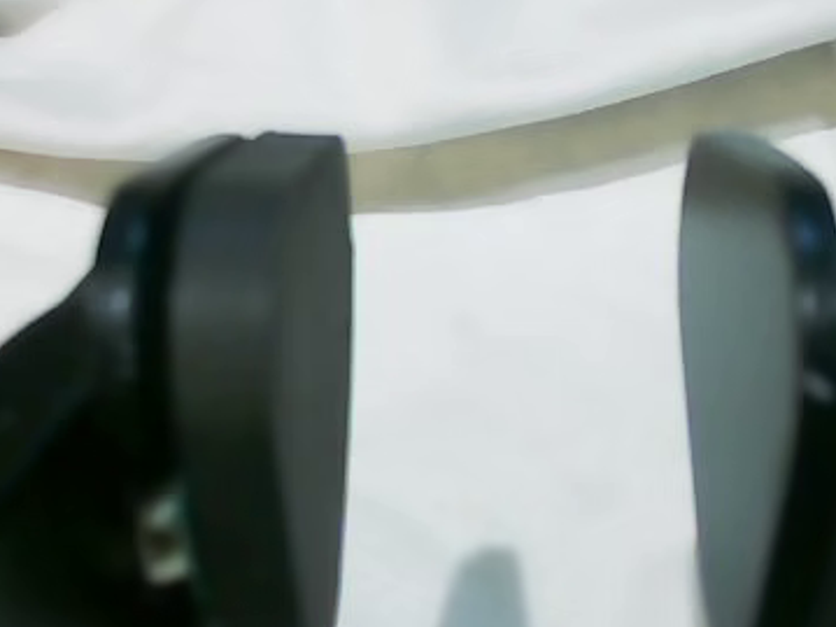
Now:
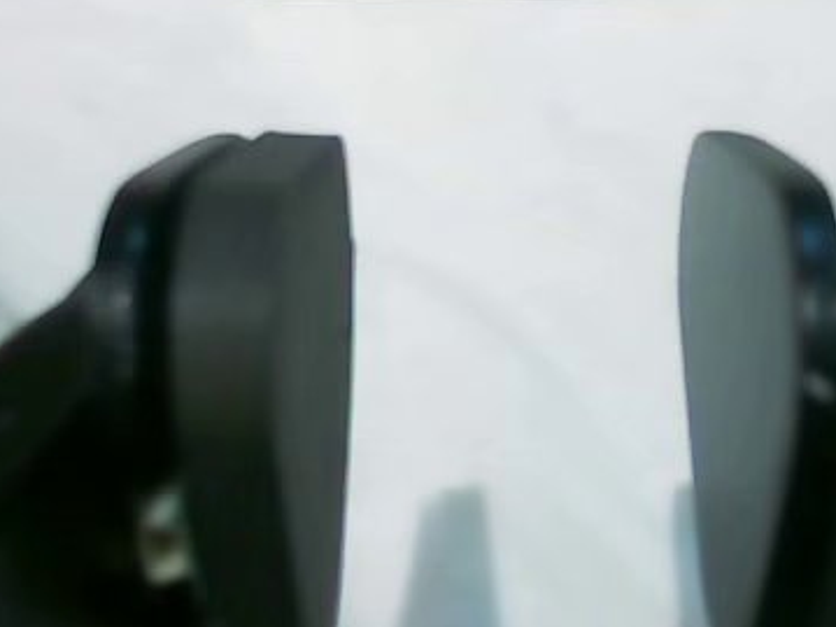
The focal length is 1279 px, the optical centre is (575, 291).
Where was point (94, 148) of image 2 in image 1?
hidden
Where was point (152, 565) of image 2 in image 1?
on the gripper
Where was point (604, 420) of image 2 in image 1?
[528, 624]
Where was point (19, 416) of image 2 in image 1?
on the gripper
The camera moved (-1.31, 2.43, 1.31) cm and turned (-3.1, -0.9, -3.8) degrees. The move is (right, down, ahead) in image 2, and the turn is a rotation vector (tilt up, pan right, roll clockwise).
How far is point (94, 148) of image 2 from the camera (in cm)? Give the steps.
In image 1: hidden, so can't triangulate
Estimated depth ≈ 23.4 cm
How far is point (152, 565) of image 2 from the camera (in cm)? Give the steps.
In image 1: it moves with the camera, so can't triangulate
Estimated depth ≈ 8.8 cm
